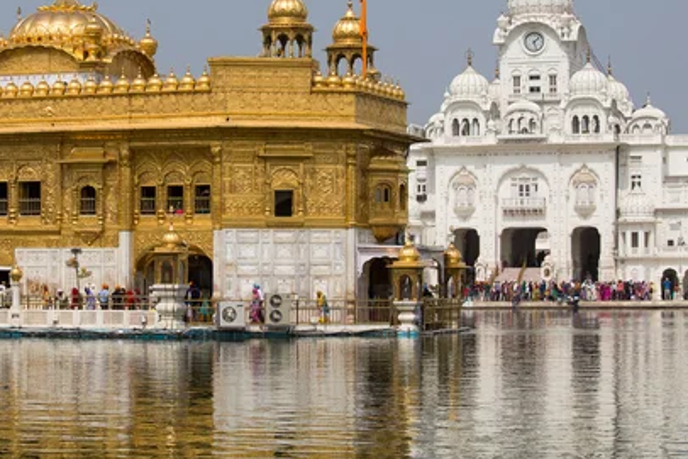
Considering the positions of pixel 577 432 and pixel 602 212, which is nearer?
pixel 577 432

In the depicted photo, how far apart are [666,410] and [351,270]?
66.9 ft

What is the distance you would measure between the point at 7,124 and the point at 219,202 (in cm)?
588

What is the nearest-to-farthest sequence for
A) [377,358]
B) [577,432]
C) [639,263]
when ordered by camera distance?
[577,432], [377,358], [639,263]

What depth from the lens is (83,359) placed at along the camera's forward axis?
29.6m

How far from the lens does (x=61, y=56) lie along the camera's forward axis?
4398 centimetres

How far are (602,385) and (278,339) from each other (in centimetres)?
1277

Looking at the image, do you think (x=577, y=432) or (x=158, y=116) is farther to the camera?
(x=158, y=116)

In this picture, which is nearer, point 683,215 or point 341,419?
point 341,419

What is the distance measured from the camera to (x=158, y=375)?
26.1 metres

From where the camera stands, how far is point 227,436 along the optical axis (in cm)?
1781

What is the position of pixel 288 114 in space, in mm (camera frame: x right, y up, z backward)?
(-1204, 2521, -40748)

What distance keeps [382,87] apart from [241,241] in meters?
5.28

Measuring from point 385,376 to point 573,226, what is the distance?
54.0m

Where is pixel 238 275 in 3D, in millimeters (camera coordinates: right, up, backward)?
(-2314, -1000, -40701)

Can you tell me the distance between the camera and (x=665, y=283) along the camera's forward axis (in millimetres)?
72627

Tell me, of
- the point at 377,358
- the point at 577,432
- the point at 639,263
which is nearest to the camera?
the point at 577,432

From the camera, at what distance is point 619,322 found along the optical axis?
50.6 m

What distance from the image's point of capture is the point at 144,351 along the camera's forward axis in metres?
32.4

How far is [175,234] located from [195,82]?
382 centimetres

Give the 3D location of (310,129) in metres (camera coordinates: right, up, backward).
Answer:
(-0.71, 2.16, -40.24)

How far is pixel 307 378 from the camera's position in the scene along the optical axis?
25310 millimetres

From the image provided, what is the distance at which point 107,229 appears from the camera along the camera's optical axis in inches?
1664
